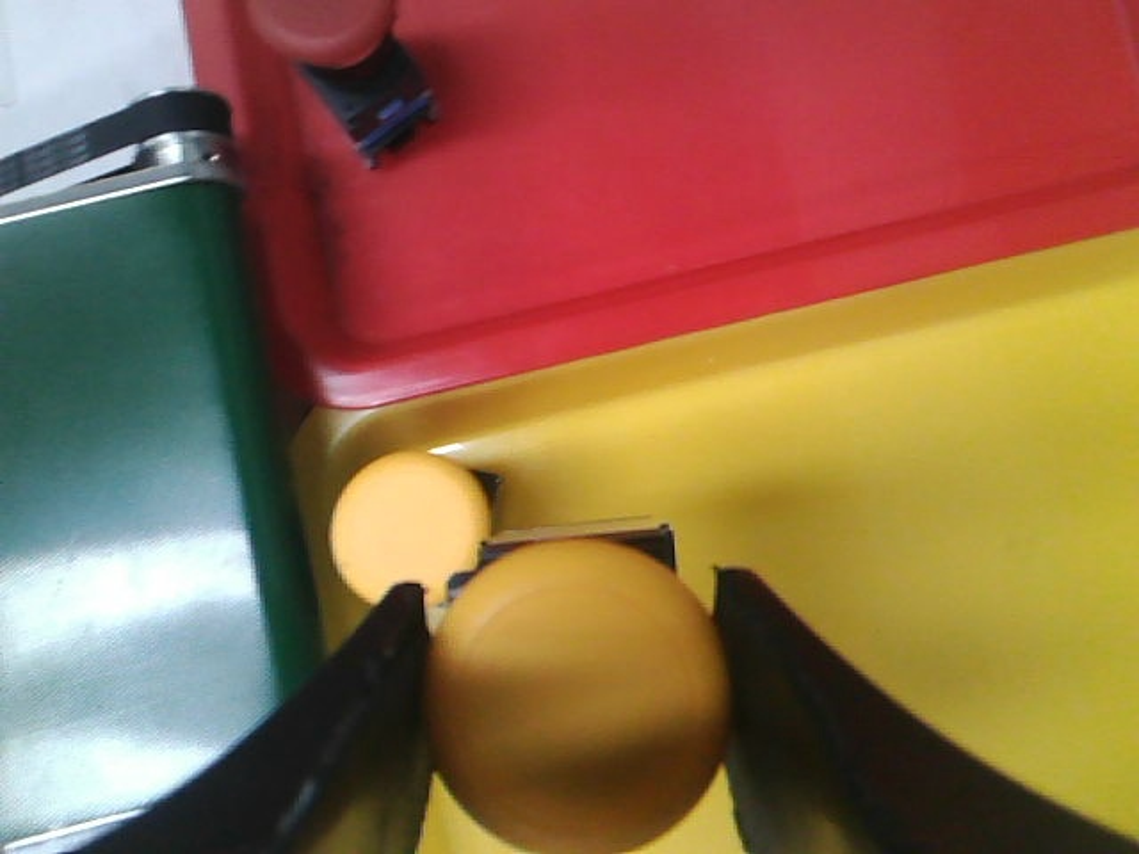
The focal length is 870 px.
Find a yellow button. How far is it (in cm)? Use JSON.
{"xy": [413, 511], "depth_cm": 21.1}
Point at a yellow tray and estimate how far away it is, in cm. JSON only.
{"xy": [915, 452], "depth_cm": 29.1}
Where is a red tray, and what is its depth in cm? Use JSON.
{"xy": [643, 169], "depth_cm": 29.8}
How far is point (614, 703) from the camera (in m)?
0.097
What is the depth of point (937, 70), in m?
0.303
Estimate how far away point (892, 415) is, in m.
0.292
